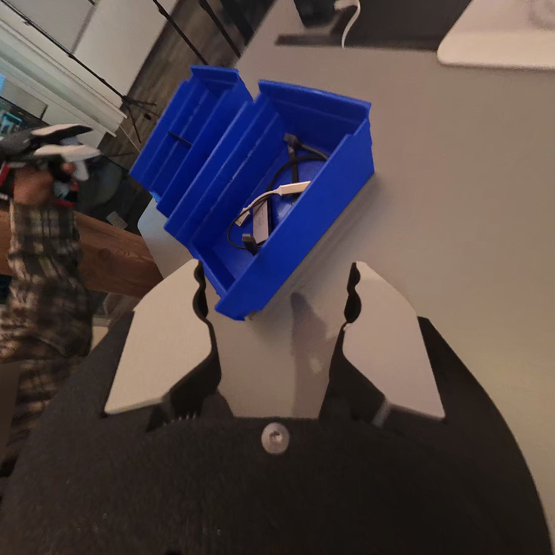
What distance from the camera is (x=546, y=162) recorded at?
228mm

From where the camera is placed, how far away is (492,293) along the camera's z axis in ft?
0.740

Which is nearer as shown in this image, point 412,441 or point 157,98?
point 412,441

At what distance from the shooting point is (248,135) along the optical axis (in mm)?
382

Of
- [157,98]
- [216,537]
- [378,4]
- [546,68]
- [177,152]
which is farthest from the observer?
[157,98]

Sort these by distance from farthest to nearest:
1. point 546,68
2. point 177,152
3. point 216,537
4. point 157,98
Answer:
point 157,98 → point 177,152 → point 546,68 → point 216,537

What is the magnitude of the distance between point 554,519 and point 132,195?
2.689 metres

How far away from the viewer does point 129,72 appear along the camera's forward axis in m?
3.696

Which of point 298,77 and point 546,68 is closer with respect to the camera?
point 546,68

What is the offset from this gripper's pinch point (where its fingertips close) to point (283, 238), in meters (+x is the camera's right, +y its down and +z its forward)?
(0.007, -0.037, 0.138)

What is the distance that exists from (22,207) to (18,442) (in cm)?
37.8

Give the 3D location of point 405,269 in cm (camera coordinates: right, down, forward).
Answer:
(15.0, -0.9, 27.3)

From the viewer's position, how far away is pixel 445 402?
0.060 metres

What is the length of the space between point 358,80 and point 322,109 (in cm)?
15.5

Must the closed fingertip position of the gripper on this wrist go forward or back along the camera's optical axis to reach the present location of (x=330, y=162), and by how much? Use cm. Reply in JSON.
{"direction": "forward", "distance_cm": 10.3}

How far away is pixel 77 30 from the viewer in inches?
126.04

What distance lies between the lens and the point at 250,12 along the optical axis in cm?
202.9

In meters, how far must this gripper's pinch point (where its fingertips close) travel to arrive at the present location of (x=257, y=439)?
0.104

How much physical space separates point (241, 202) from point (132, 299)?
7.220ft

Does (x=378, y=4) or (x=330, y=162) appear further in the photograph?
(x=378, y=4)

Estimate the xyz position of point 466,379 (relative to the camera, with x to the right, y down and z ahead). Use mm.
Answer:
(54, 29, 66)

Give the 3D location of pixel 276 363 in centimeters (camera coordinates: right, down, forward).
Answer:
(-0.1, 12.3, 33.3)

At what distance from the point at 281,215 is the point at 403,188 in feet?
0.600

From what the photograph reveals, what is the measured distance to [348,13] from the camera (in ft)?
1.409

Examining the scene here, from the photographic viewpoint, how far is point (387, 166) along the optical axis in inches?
12.45

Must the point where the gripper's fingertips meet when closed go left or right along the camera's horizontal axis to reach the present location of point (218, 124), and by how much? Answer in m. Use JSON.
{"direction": "left", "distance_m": 0.109}

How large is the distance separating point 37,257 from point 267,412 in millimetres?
502
